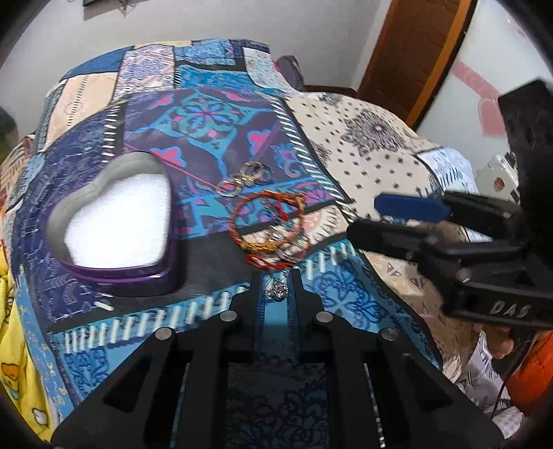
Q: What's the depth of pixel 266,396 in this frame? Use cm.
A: I'd estimate 8.3 centimetres.
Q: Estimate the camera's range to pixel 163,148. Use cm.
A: Somewhere near 17.3 centimetres.
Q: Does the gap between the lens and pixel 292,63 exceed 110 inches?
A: no
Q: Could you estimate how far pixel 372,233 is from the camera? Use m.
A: I'd say 0.107 metres.
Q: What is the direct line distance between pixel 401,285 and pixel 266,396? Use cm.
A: 12.5 centimetres or so.
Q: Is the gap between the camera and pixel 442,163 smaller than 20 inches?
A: yes
